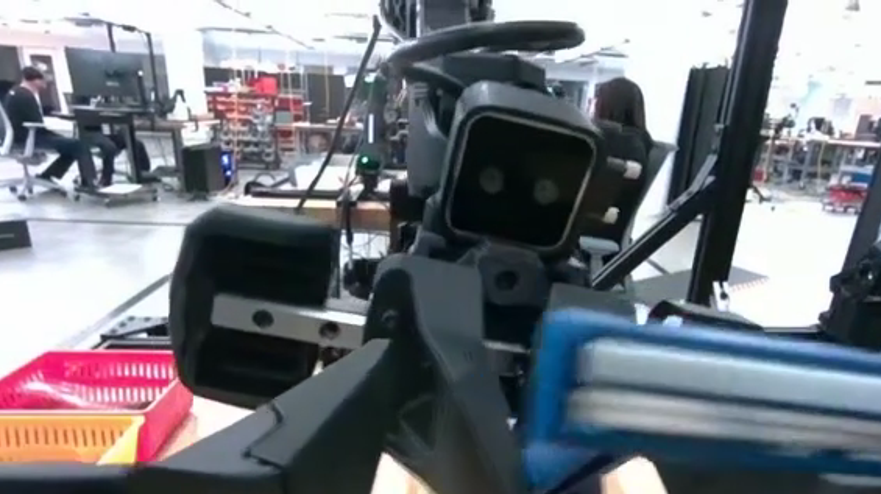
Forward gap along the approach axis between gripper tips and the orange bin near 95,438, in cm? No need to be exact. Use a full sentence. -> Ignoring sideways offset, the orange bin near 95,438 is ahead of the fingertips along the tool axis by 23 centimetres.
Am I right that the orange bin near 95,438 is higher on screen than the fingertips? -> No.
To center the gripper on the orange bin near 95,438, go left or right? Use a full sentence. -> For alignment with the orange bin near 95,438, the direction of travel is left.
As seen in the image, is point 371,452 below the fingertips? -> Yes.
